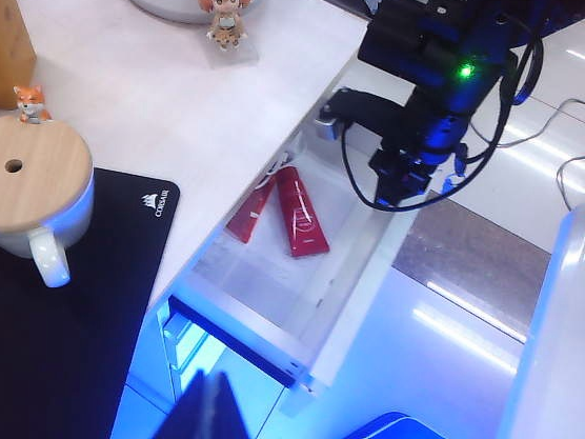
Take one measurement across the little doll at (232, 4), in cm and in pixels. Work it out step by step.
Actual size ≈ 4.7 cm
Opposite edges: (207, 10), (250, 1)
Size in pixels = sqrt((250 - 207)^2 + (10 - 1)^2) = 44 px
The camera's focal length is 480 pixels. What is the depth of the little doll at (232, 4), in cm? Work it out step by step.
Distance from the camera = focal length * actual size / size in pixels = 480 * 4.7 / 44 = 51.3 cm
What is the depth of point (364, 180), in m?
0.626
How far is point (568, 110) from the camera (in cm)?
165.5
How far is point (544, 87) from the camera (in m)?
1.706
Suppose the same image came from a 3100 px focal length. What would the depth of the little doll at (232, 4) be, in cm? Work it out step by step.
Distance from the camera = focal length * actual size / size in pixels = 3100 * 4.7 / 44 = 331.1 cm
